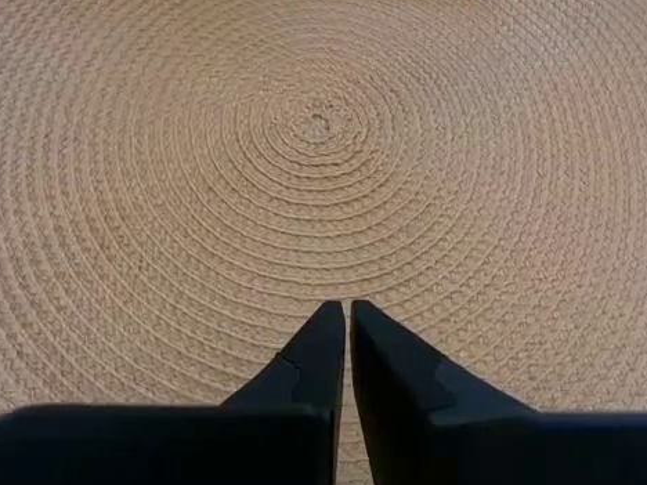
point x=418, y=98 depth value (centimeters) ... 17.6
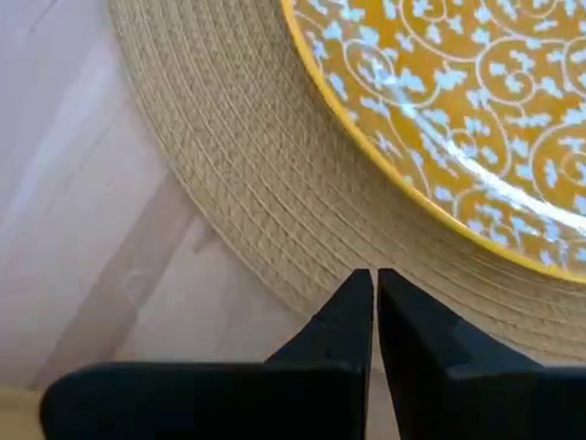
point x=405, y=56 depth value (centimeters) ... 14.3
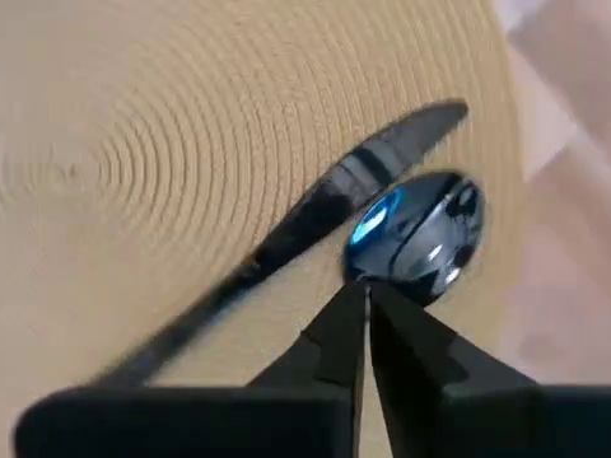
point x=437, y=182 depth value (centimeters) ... 15.9
